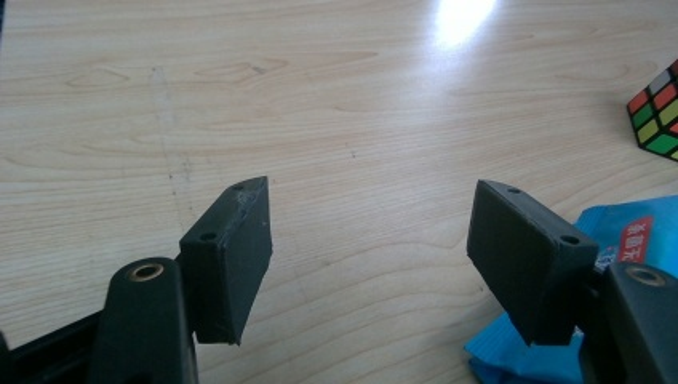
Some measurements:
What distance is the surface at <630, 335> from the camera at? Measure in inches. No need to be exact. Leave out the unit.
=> 2
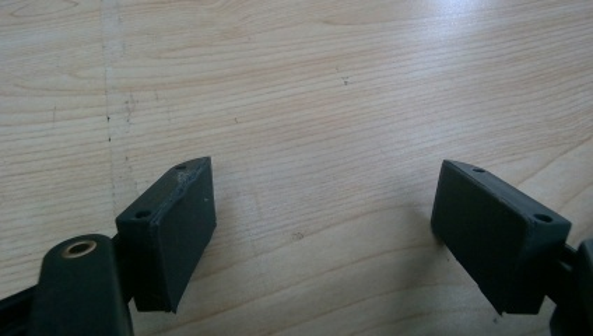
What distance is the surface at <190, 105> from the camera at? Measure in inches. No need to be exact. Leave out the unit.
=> 5
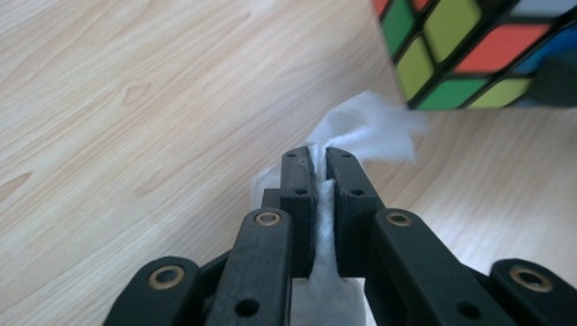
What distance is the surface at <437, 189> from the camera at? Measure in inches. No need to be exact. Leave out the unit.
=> 7
